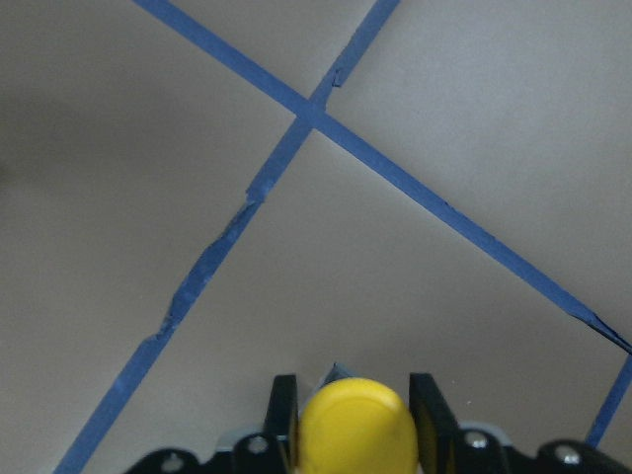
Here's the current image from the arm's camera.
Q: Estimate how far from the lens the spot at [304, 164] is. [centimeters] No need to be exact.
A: approx. 23 centimeters
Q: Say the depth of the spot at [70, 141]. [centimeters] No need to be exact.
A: approx. 20 centimeters
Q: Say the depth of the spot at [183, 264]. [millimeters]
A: approx. 215 millimeters
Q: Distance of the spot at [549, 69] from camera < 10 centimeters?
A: no
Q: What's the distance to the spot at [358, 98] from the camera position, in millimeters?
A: approx. 234 millimeters
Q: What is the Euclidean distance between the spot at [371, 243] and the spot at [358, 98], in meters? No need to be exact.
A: approx. 0.07 meters
